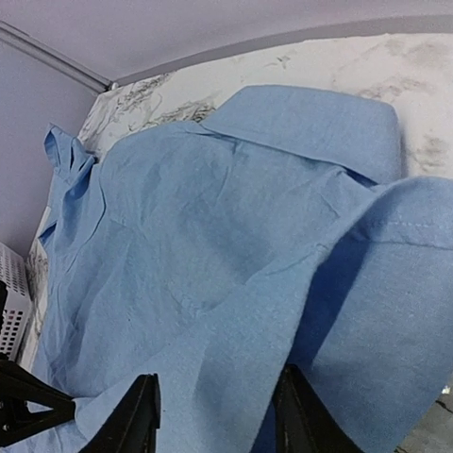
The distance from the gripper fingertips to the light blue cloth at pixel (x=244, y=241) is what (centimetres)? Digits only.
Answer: 8.2
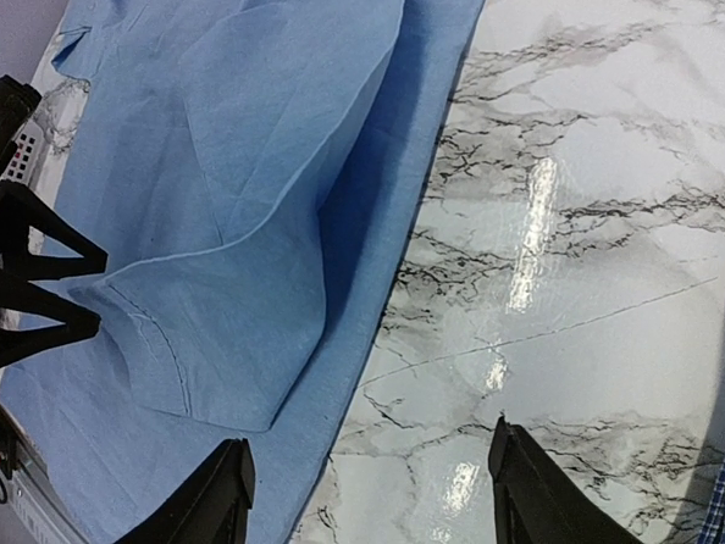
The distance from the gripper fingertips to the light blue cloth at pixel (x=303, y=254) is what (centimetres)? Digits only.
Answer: 10.1
